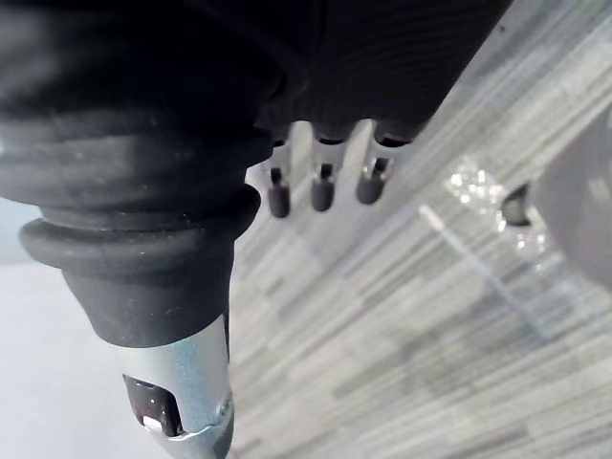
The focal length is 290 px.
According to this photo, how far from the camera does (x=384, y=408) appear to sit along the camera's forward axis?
648mm

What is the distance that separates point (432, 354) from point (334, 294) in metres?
0.236

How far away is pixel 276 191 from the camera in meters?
0.173

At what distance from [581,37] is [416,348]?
573 millimetres

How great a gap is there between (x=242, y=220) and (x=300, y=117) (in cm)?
4.3

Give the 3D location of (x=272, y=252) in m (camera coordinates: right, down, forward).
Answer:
(-0.072, 0.031, 0.787)

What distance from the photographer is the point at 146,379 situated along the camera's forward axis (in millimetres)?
73

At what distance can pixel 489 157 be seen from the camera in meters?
0.484

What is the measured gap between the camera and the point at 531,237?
468 mm

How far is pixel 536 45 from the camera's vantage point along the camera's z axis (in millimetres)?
430

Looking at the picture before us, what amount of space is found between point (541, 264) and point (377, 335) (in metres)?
0.327

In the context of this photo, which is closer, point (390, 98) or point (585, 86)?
point (390, 98)

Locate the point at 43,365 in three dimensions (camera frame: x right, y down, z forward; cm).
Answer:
(-74.4, 36.2, 83.6)

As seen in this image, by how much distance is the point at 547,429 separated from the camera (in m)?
0.479

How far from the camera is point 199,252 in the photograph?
60mm

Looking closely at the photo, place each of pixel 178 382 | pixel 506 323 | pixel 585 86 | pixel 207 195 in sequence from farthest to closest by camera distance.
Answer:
1. pixel 506 323
2. pixel 585 86
3. pixel 178 382
4. pixel 207 195

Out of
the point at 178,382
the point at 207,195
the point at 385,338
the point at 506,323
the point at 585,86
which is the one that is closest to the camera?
the point at 207,195

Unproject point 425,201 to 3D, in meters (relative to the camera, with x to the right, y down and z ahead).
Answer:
(0.242, -0.077, 0.554)

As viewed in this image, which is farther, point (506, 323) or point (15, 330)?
point (15, 330)

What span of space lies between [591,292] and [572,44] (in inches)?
14.43

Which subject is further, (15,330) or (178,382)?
(15,330)

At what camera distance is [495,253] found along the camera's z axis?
499mm

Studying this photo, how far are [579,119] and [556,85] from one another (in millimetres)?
61
